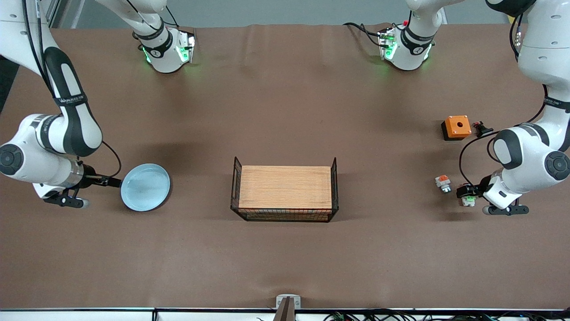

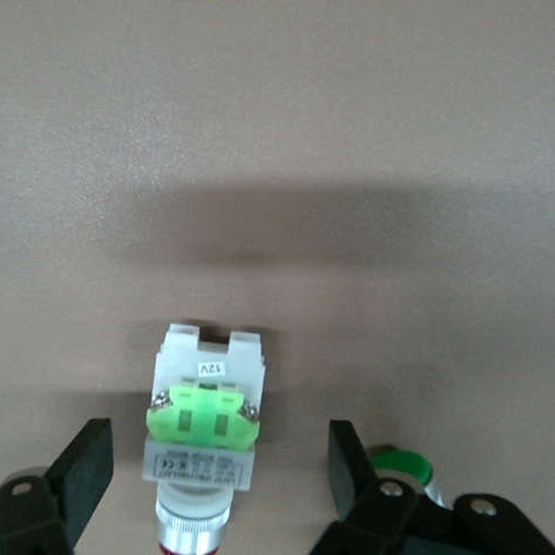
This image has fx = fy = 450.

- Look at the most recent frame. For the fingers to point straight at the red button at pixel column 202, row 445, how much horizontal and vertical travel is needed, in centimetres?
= left by 0.4, up by 1.0
